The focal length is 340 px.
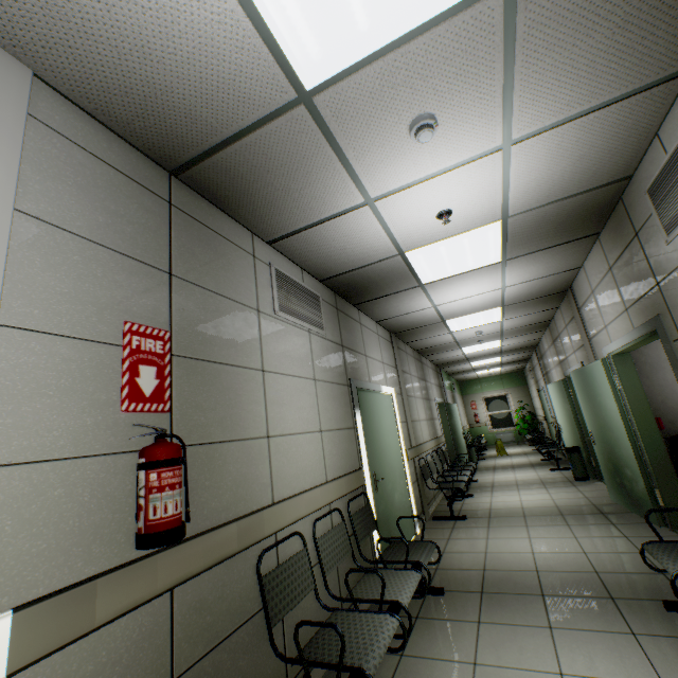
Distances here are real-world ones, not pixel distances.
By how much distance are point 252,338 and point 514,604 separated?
3.11 metres

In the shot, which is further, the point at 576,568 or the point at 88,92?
the point at 576,568

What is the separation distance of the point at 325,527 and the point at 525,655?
5.15 feet

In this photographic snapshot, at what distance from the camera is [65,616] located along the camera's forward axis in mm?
1153

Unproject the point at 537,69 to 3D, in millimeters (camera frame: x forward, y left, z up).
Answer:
(1818, -1065, 1446)

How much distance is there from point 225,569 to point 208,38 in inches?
102

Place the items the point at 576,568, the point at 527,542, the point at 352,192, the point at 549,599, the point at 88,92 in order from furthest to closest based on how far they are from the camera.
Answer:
the point at 527,542 → the point at 576,568 → the point at 549,599 → the point at 352,192 → the point at 88,92

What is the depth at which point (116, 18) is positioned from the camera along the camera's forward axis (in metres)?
1.37

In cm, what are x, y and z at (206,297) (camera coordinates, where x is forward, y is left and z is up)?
(220, 86, 27)

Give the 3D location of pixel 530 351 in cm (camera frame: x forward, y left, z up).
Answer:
(1091, -615, -39)

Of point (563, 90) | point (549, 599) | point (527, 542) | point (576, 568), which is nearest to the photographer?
point (563, 90)

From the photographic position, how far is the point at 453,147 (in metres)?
2.27

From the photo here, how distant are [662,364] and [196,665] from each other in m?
6.19

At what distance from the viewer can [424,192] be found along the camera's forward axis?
8.73ft

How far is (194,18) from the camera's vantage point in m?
1.40

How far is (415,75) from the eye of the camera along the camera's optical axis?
1.76 metres

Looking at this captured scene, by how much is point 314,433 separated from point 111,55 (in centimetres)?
272

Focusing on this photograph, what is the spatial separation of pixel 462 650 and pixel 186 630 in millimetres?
1956

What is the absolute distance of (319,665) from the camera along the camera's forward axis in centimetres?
171

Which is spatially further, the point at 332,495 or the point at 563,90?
the point at 332,495

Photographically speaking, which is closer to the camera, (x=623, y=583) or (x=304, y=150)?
(x=304, y=150)

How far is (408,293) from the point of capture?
4688mm

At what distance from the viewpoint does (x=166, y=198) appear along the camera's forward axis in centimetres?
209
